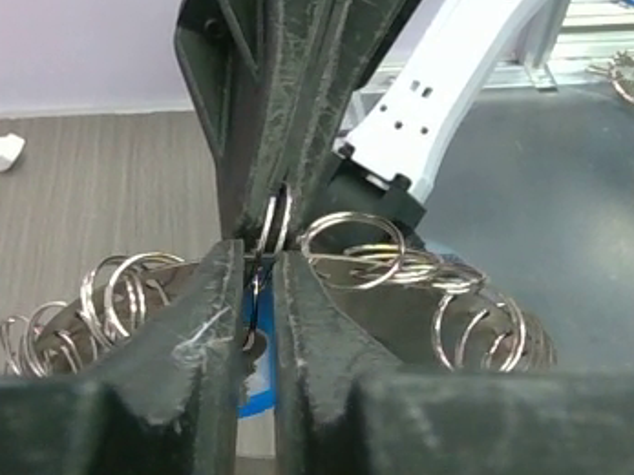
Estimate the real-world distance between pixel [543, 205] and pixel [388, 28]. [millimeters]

562 mm.

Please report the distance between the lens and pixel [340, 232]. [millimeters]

496 mm.

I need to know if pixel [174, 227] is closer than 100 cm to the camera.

Yes.

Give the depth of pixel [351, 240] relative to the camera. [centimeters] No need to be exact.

50 cm.

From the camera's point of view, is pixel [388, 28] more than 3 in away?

Yes.

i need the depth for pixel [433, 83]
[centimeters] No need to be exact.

49 cm.

